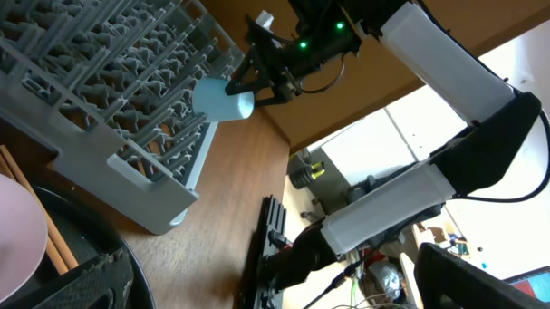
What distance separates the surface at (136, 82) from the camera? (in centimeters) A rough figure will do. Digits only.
40

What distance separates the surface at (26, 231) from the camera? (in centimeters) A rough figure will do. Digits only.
26

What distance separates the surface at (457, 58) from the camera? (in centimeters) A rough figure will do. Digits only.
37

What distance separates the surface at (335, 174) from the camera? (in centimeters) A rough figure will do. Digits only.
290

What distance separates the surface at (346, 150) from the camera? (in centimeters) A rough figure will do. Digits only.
282

